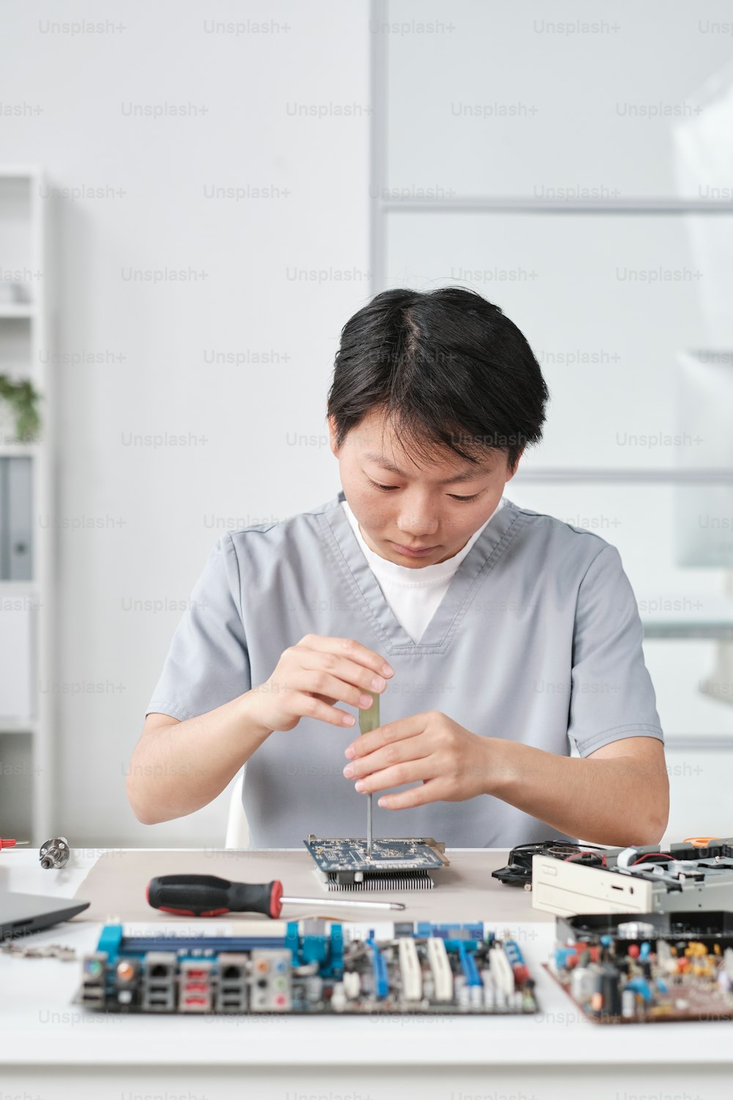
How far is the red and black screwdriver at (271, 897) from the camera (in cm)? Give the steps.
Opposite edges: (147, 897), (402, 904)
Actual size across the line of sight ≈ 23.2 cm
Size in pixels = √((402 - 147)² + (904 - 897)²) = 255 px
Focal length ≈ 1030 px
Distance = focal length × actual size / size in pixels = 1030 × 23.2 / 255 = 93.7 cm
